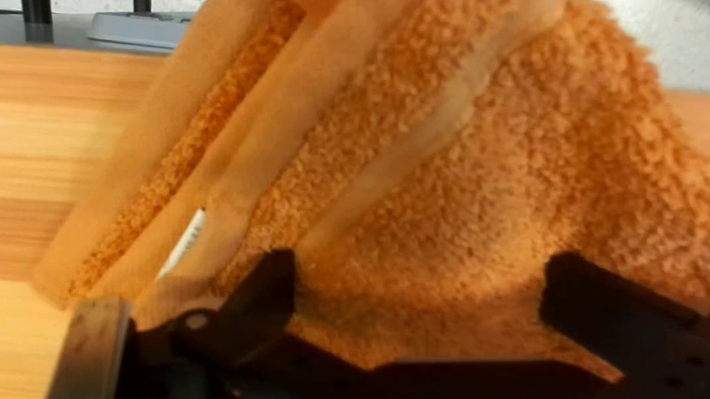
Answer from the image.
Q1. What's the distance from my viewpoint to the orange towel @ x=459, y=202?
A1. 5.1 in.

Q2. Judging from the image, how far is the orange towel @ x=459, y=202 from pixel x=540, y=196?
A2. 0.8 in.

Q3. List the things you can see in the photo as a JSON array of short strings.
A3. ["orange towel", "white tag", "wooden surface", "black gripper fingers"]

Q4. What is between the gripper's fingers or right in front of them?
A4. A fuzzy orange cloth

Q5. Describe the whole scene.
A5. A fuzzy orange towel with smooth bands lies bunched up on a light wooden surface. The dark fingers of a gripper are close to it at the bottom of the view. Part of a grey and white background shows along the top.

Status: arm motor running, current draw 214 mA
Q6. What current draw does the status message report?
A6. The reported current draw is 214 mA.

